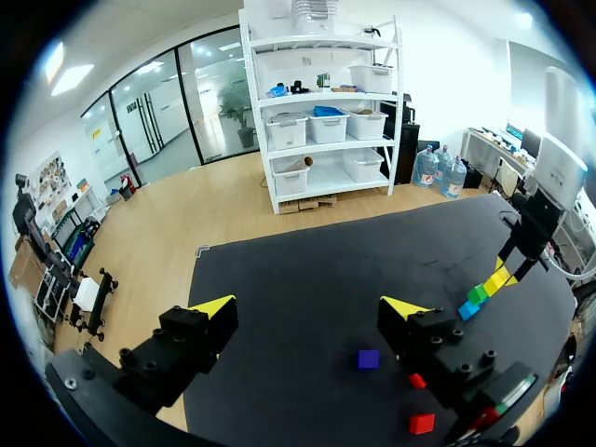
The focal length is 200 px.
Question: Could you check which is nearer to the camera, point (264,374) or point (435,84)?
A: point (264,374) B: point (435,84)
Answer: A

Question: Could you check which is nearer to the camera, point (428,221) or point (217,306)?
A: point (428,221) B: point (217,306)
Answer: B

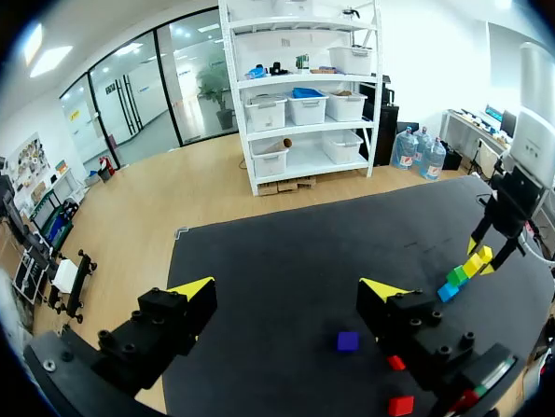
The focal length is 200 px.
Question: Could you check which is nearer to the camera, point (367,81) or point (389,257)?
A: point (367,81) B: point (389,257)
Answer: B

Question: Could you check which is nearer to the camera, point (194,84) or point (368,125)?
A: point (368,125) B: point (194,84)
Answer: A

